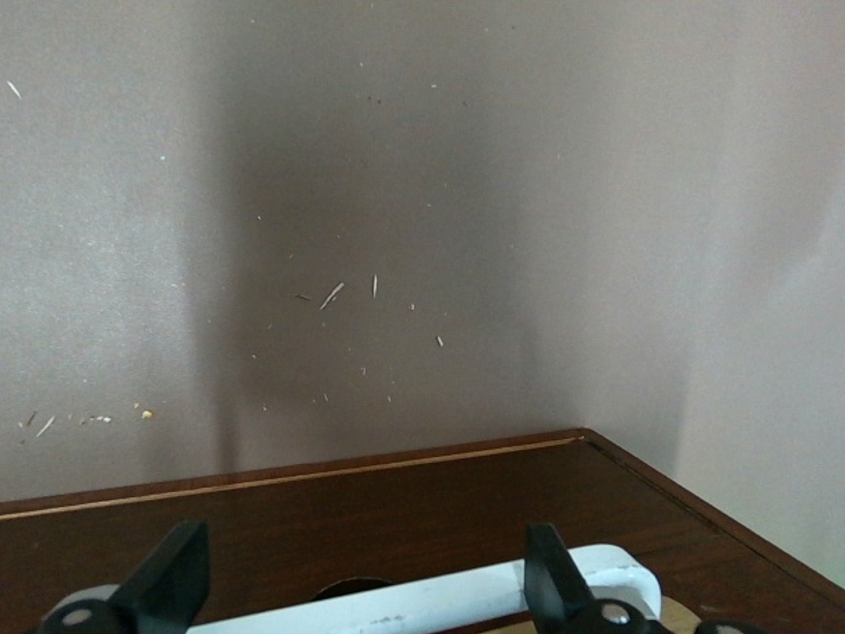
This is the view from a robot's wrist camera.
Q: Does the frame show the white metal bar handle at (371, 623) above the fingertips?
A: No
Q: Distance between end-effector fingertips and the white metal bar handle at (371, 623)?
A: Approximately 1.3 in
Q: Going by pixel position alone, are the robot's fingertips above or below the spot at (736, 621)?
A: Above
